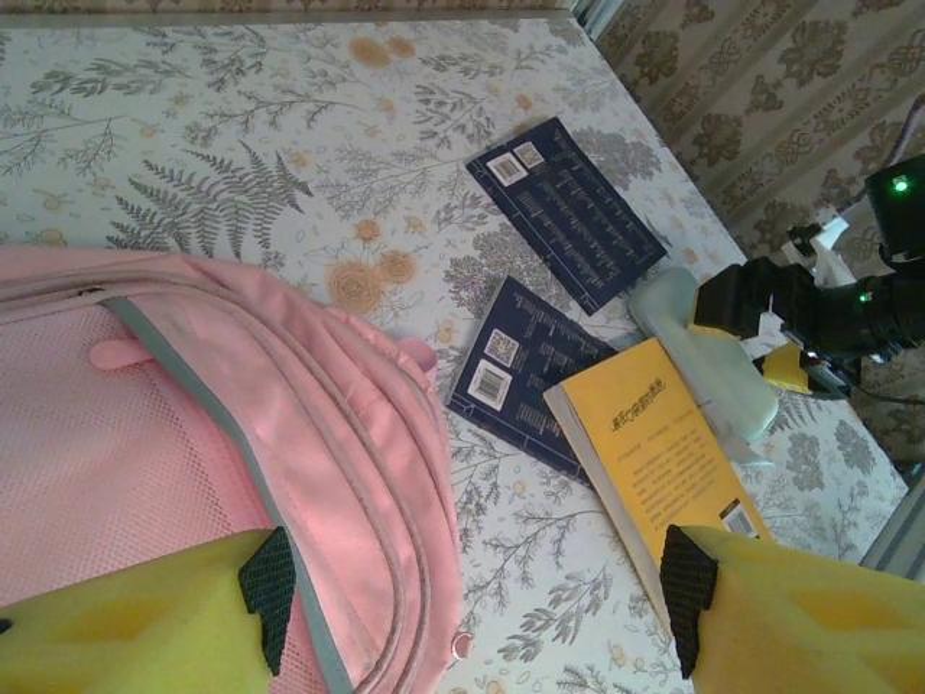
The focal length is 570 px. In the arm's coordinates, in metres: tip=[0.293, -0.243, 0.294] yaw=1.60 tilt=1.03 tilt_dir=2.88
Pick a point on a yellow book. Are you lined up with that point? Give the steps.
Yellow book: pixel (665, 456)
Where the gripper would land if lowered vertically: (307, 615)
Error right in the image ≈ 0.290 m
Error up in the image ≈ 0.130 m
Image right, in the arm's axes = (cos(yaw), sin(yaw)) = (cos(1.60), sin(1.60)) = (-0.029, 1.000)
Image up, in the arm's axes = (-sin(yaw), cos(yaw)) = (-1.000, -0.029)
Move = error right × image right + error up × image up = 0.290 × (-0.029, 1.000) + 0.130 × (-1.000, -0.029) = (-0.138, 0.286) m
Goal = tip + move = (0.293, -0.243) + (-0.138, 0.286) = (0.155, 0.043) m
Length of the move = √((-0.138)² + 0.286²) = 0.318 m
Lined up (within 0.02 m)? 0.318 ≥ 0.02, so no
